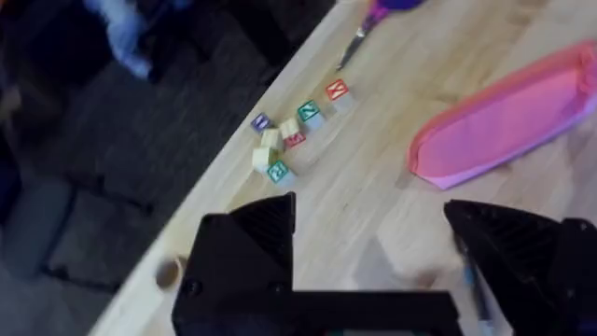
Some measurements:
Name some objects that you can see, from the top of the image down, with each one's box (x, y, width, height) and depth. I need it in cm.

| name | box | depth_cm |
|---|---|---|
| pink pencil case | [408, 41, 189, 148] | 36.0 |
| wooden letter block | [326, 79, 28, 33] | 52.2 |
| wooden letter block | [298, 100, 27, 32] | 53.1 |
| wooden letter block | [251, 113, 21, 20] | 56.9 |
| wooden letter block | [280, 118, 26, 29] | 53.7 |
| wooden letter block | [261, 129, 23, 22] | 54.7 |
| gray chair | [0, 139, 153, 154] | 167.6 |
| wooden letter block | [252, 147, 25, 27] | 54.3 |
| wooden letter block | [267, 161, 29, 26] | 51.9 |
| blue pen | [454, 237, 40, 99] | 39.1 |
| brown cylindrical object | [155, 256, 32, 35] | 52.6 |

